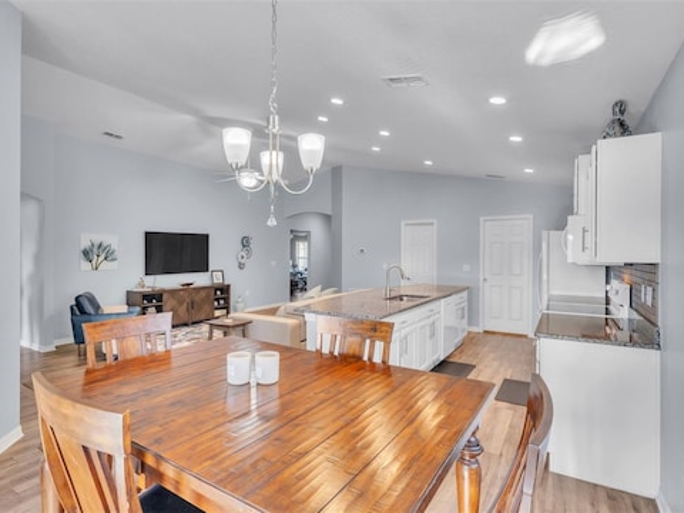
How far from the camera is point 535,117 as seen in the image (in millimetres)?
3255

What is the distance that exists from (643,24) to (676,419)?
1.78 metres

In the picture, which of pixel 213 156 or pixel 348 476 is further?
pixel 213 156

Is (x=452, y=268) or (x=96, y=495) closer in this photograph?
(x=96, y=495)

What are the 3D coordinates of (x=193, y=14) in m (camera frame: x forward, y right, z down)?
(2.60, -0.97, -1.56)

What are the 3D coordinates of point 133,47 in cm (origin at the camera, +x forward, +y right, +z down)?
(324, -169, -169)

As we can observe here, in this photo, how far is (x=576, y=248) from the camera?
118 inches

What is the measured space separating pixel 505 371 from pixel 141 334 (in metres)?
4.21

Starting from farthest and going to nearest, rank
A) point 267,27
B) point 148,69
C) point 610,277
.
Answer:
point 610,277, point 148,69, point 267,27

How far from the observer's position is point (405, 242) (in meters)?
8.11

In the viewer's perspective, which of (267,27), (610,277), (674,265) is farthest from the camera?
(610,277)

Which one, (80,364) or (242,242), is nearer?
(80,364)

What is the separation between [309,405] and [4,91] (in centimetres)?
300

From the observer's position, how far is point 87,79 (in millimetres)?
4099

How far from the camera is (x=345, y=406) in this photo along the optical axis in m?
1.39

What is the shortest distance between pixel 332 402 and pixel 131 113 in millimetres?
5134

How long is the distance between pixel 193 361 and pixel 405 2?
1.99m

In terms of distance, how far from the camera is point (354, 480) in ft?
3.07

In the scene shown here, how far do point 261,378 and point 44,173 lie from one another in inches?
217

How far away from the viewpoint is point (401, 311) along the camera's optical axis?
11.8 ft

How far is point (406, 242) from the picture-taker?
319 inches

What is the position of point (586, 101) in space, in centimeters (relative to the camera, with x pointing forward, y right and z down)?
(274, 161, -102)

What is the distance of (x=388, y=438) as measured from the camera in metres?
1.16
